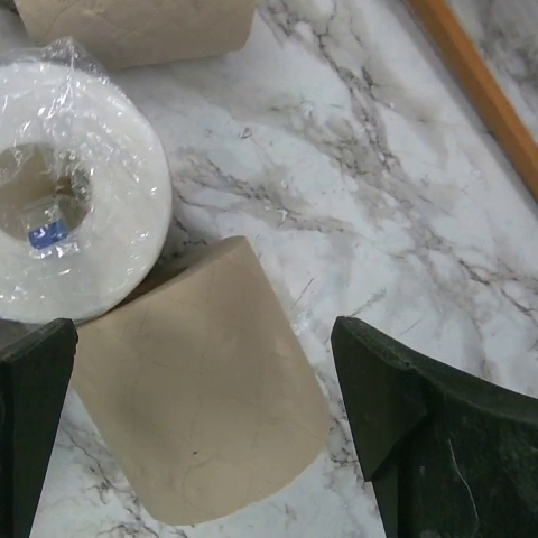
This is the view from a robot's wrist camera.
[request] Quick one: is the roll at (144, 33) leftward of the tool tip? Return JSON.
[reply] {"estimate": true}
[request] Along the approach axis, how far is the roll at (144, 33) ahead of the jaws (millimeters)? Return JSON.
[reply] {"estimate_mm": 141}
